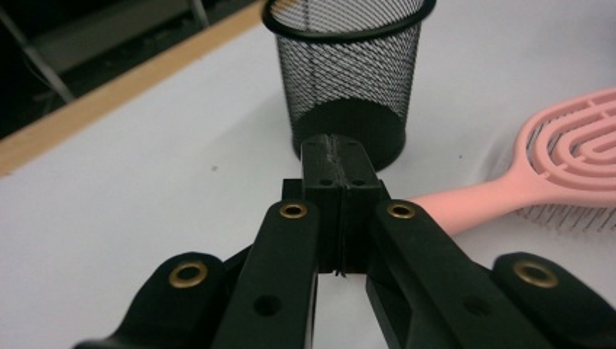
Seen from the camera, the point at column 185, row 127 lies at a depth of 0.270 metres.
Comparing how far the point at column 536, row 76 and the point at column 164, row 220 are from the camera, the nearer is the point at column 164, row 220.
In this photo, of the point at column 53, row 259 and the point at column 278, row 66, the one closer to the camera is the point at column 53, row 259.
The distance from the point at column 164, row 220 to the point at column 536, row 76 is 0.312 metres.
